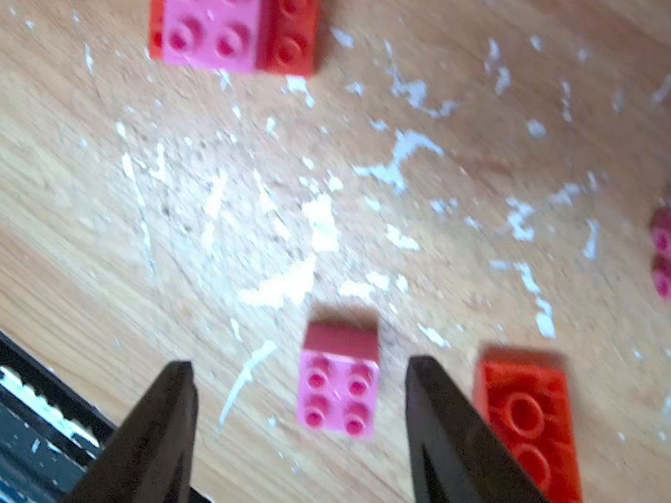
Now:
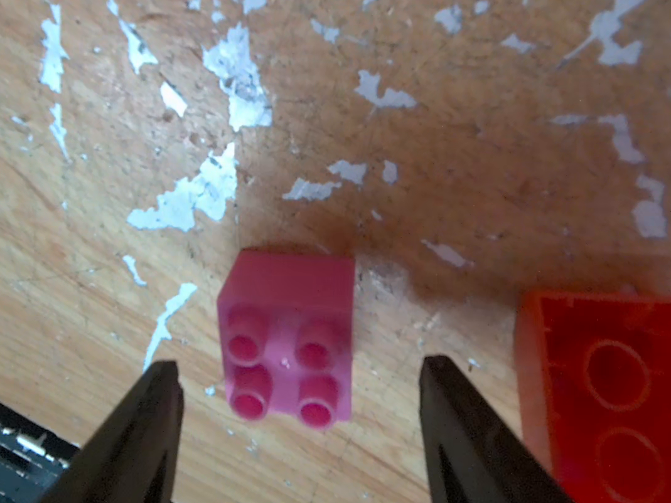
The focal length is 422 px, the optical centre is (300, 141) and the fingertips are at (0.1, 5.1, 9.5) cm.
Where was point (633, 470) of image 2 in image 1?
[533, 471]
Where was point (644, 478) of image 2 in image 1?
[539, 476]
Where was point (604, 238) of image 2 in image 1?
[521, 334]
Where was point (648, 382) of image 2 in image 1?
[541, 421]
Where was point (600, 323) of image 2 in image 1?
[517, 384]
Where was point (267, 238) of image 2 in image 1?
[326, 317]
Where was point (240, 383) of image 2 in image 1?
[310, 404]
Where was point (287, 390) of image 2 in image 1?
[336, 413]
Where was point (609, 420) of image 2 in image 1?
[520, 441]
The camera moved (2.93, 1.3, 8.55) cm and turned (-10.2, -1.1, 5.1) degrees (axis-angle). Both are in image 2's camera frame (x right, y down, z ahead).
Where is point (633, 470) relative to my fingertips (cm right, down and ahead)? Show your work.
In image 1: (533, 471)
Lens distortion: small, but non-square pixels can throw off triangulation
Estimated depth ≈ 9.0 cm
Right of the camera ≈ 7.1 cm
Down from the camera ≈ 6.6 cm
Offset = (right, down, depth) - fingertips = (7.1, 6.6, 9.0) - (0.1, 5.1, 9.5) = (7.0, 1.5, -0.5) cm
Between the fingers? no
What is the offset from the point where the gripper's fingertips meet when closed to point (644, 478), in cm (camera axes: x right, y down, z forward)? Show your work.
In image 1: (539, 476)
Lens distortion: small, but non-square pixels can throw off triangulation
Estimated depth ≈ 8.9 cm
Right of the camera ≈ 7.3 cm
Down from the camera ≈ 6.7 cm
Offset = (right, down, depth) - fingertips = (7.3, 6.7, 8.9) - (0.1, 5.1, 9.5) = (7.2, 1.6, -0.6) cm
Between the fingers? no
